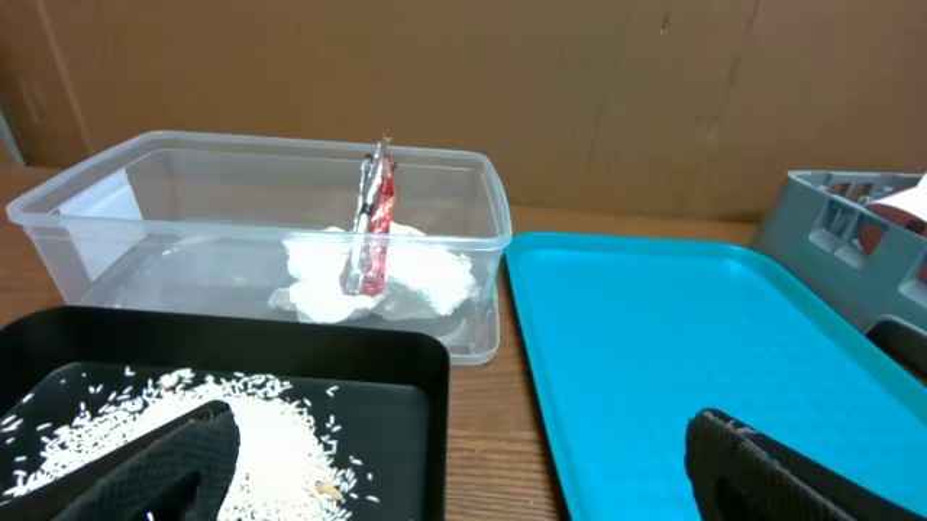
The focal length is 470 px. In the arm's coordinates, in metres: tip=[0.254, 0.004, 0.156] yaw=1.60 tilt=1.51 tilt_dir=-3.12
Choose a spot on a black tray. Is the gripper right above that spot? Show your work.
Black tray: at (387, 366)
Where the gripper would land: below the picture
Gap right in the picture ~ -0.037 m
Gap up in the picture ~ 0.175 m
Picture right, in the arm's axes = (cos(yaw), sin(yaw)) = (cos(1.60), sin(1.60)) = (-0.029, 1.000)
Picture up, in the arm's axes = (-sin(yaw), cos(yaw)) = (-1.000, -0.029)
Move = gap right * picture right + gap up * picture up = -0.037 * (-0.029, 1.000) + 0.175 * (-1.000, -0.029) = (-0.174, -0.042) m
New position = tip + move = (0.254, 0.004) + (-0.174, -0.042) = (0.080, -0.038) m
Length of the move = sqrt((-0.174)**2 + (-0.042)**2) = 0.179 m
Lined up (within 0.02 m)? 0.179 >= 0.02, so no
